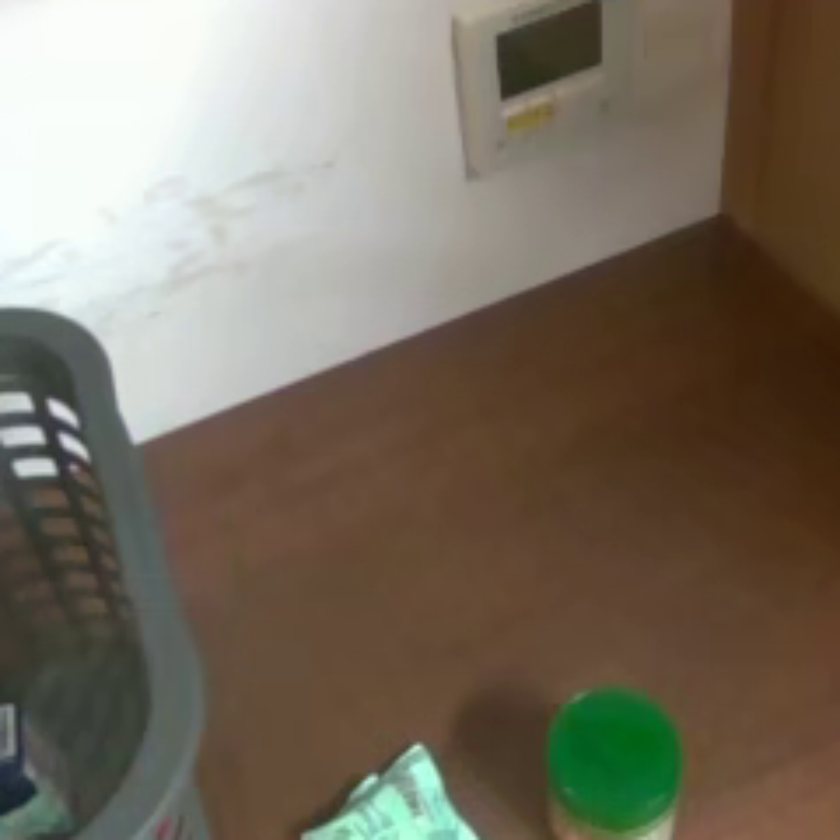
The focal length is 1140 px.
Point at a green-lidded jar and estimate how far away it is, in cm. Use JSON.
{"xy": [614, 740], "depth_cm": 55.9}
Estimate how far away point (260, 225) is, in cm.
78.3
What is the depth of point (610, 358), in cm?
85.5
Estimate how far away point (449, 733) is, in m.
0.663
